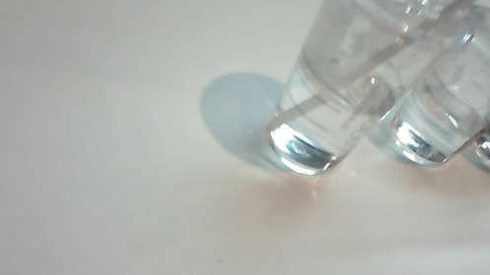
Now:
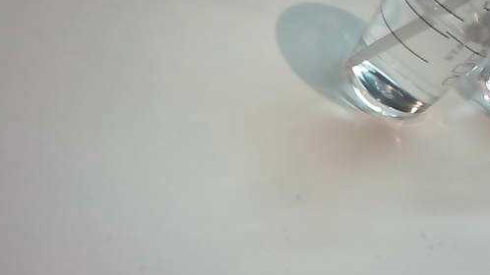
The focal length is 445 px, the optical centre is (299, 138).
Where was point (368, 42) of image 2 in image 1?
[282, 110]
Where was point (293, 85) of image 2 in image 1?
[217, 155]
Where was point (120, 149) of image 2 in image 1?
[54, 239]
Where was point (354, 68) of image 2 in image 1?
[272, 133]
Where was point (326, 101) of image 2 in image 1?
[247, 166]
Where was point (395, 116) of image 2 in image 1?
[310, 173]
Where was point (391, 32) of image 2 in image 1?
[295, 106]
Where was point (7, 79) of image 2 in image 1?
out of view
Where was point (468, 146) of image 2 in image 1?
[379, 192]
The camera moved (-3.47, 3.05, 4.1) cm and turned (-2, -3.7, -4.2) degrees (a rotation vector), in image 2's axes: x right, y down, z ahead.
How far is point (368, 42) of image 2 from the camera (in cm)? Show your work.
Same point in image 1: (282, 110)
Lens distortion: small
Corrected for the turn = (282, 110) rotated by (2, 3.7, 4.2) degrees = (313, 94)
Disparity in x = 313 - 368 = -55 px
Pixels from centre = 313 - 299 = 14 px
Depth = (focal length * move right - pixels from centre * move ahead) / disparity = (445 * (-3.47) - 14 * 4.1) / (-55) = (-1544.15 - 57.4) / (-55) = -1601.55 / (-55) = 29.1 cm
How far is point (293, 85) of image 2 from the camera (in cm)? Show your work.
Same point in image 1: (217, 155)
Lens distortion: small
Corrected for the turn = (217, 155) rotated by (2, 3.7, 4.2) degrees = (246, 134)
Disparity in y = 134 - 85 = 49 px
Pixels from centre = 134 - 138 = -4 px
Depth = (focal length * move down - pixels from centre * move ahead) / disparity = (445 * 3.05 - (-4) * 4.1) / 49 = (1357.25 - (-16.4)) / 49 = 1373.65 / 49 = 28.0 cm
